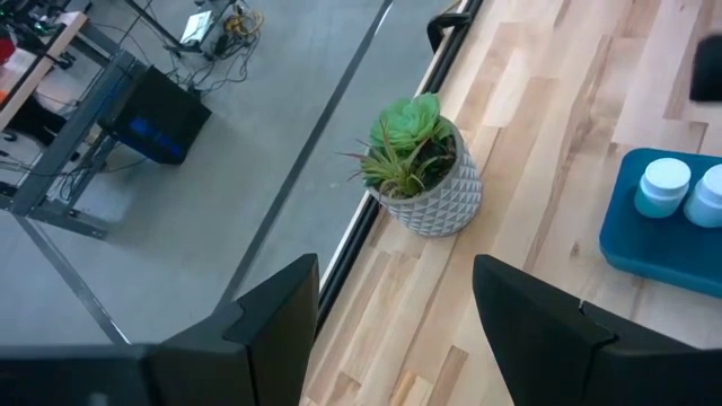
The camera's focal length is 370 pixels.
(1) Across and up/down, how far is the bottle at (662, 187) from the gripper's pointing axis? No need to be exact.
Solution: 29 cm right and 5 cm down
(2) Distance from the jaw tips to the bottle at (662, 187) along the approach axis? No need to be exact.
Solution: roughly 25 cm
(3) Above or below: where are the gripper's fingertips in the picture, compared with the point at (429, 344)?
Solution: above
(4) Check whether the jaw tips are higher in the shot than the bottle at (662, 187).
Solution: no
